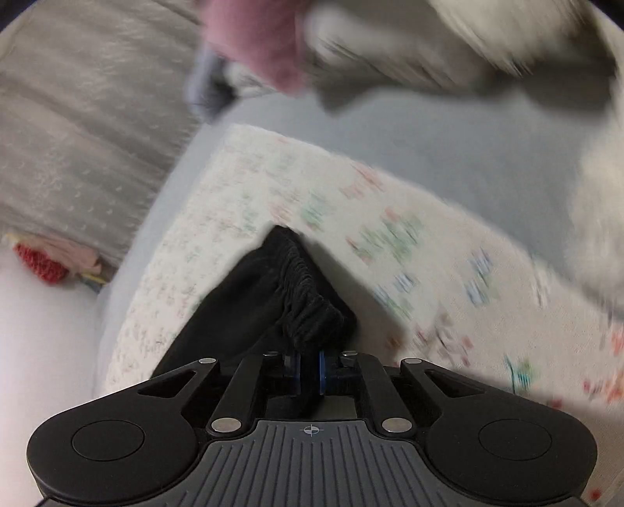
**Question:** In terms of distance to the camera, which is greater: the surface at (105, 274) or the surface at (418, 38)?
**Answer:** The surface at (105, 274)

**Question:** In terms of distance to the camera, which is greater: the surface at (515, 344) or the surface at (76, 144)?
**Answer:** The surface at (76, 144)

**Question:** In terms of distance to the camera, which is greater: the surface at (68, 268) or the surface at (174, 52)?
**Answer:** The surface at (68, 268)

